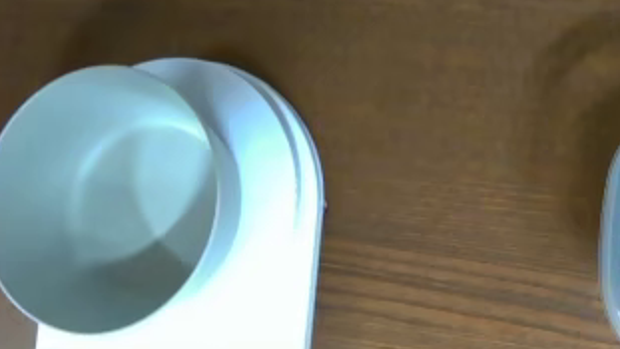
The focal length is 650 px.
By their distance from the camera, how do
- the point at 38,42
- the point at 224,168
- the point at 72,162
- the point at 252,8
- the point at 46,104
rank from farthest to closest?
the point at 38,42, the point at 252,8, the point at 72,162, the point at 46,104, the point at 224,168

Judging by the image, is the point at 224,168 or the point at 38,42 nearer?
the point at 224,168

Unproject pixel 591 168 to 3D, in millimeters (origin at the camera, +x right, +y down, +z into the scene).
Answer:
(142, -3, 310)

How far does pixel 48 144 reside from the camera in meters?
0.339

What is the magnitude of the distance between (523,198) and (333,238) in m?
0.103

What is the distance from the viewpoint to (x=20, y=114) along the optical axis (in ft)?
1.058

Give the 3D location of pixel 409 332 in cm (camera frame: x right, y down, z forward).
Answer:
(5.2, 8.2, 33.0)

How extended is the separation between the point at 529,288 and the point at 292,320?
4.74 inches

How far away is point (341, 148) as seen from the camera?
358 mm

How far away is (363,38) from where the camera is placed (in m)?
0.364

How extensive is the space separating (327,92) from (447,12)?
0.079 meters

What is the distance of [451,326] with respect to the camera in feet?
1.059

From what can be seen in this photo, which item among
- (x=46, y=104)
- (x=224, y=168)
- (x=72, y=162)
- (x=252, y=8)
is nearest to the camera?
(x=224, y=168)

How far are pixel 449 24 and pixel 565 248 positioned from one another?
0.444 feet

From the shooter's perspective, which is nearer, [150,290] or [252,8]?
[150,290]

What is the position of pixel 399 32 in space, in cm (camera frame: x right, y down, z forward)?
(5.1, -7.8, 35.7)

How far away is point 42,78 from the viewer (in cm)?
43.5

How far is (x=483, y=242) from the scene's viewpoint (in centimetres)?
32.3

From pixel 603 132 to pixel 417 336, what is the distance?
5.55 inches

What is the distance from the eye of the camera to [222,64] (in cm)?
35.6

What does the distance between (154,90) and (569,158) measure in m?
0.203

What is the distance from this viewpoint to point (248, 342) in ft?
1.097

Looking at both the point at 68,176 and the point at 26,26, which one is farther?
the point at 26,26
